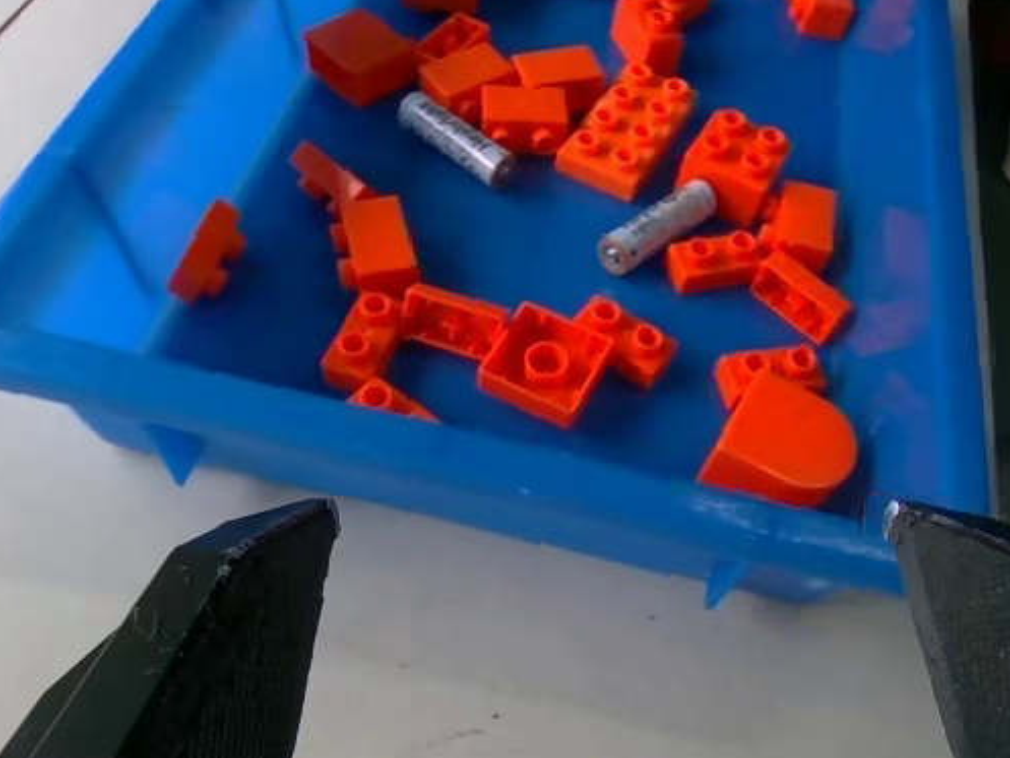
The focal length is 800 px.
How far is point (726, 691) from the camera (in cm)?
20.0
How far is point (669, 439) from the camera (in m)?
0.229
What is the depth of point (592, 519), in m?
0.165
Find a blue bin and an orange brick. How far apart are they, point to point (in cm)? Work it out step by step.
Blue bin: pixel (55, 309), depth ≈ 19.0 cm
Orange brick: pixel (633, 122), depth ≈ 28.1 cm
Offset across the image ≈ 17.1 cm
Depth offset = 28.1 − 19.0 = 9.1 cm
Distance = √(offset across the image² + depth offset²) = √(17.1² + 9.1²) = 19.4 cm
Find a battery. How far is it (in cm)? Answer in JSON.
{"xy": [624, 248], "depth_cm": 24.8}
